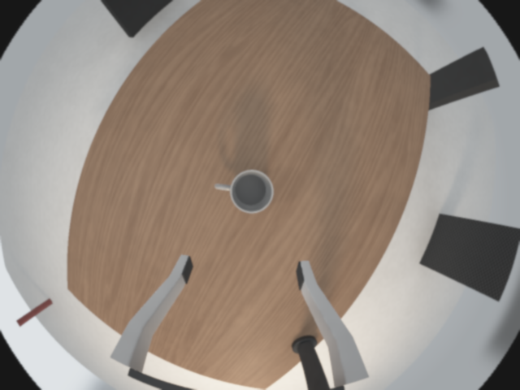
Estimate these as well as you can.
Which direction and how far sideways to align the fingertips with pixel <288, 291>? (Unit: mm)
right 91 mm
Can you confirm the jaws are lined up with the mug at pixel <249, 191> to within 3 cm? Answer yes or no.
no
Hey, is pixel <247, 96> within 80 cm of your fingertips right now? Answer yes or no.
yes
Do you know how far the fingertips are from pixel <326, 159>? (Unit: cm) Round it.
38 cm
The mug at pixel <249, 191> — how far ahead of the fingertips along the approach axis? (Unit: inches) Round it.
11 in
